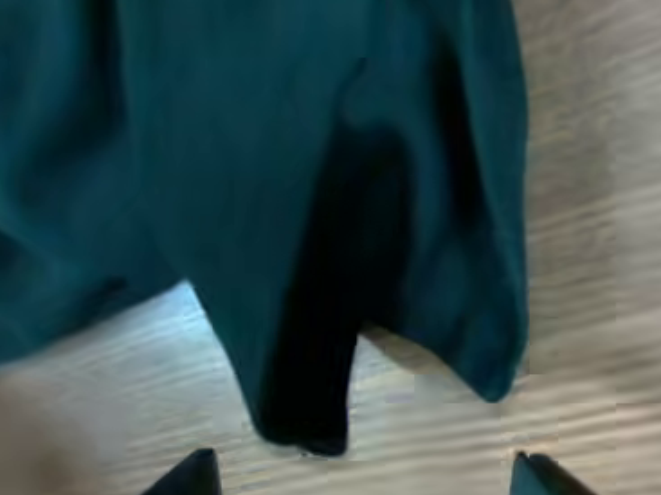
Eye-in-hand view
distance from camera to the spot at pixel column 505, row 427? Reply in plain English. The distance between the lens and the spot at pixel column 505, row 427 is 0.137 m.
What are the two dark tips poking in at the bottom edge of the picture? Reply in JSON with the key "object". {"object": "gripper fingers"}
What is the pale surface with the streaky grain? It looks like a wooden tabletop or floor.
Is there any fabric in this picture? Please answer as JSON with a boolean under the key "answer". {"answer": true}
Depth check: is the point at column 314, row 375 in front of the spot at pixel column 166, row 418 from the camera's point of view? yes
